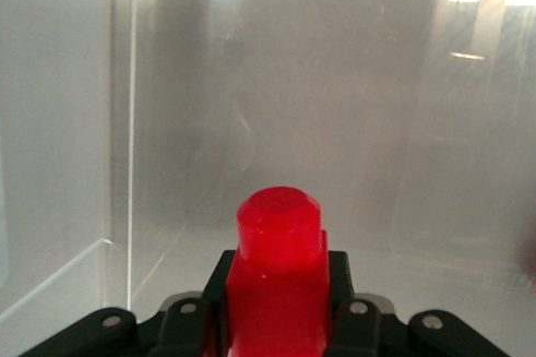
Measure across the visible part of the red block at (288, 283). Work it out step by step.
Actual size: about 3.1 cm
Edge pixels: (227, 283), (329, 283)
Size in the image = 329 - 227 = 102 px
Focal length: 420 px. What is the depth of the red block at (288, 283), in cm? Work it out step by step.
Depth = focal length * actual size / size in the image = 420 * 3.1 / 102 = 12.8 cm
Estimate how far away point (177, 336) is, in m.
0.10
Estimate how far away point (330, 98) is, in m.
0.22
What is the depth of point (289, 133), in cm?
22.6
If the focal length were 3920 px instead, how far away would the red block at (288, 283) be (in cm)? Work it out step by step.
Depth = focal length * actual size / size in the image = 3920 * 3.1 / 102 = 119.1 cm
